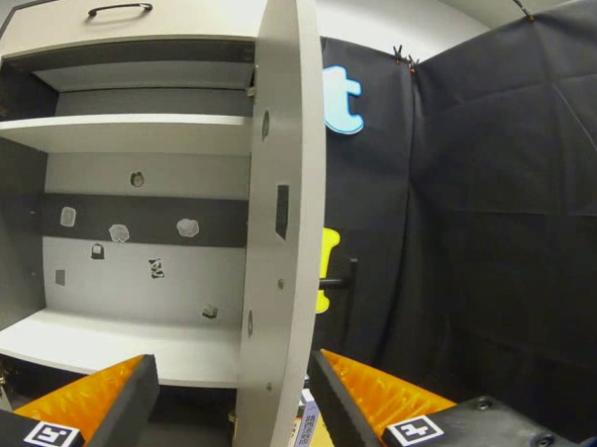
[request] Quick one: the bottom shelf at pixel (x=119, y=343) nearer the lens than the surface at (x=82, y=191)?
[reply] yes
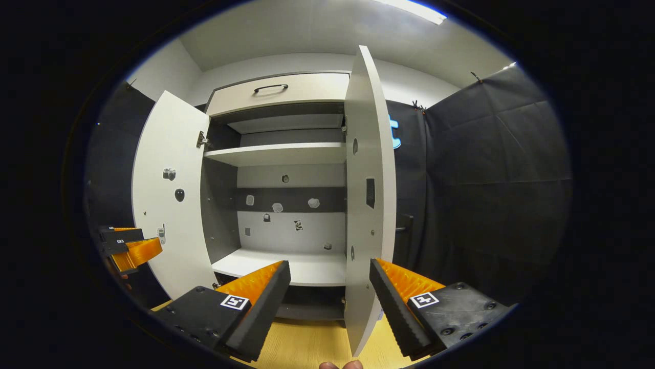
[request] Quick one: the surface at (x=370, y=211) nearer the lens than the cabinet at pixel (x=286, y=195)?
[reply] yes
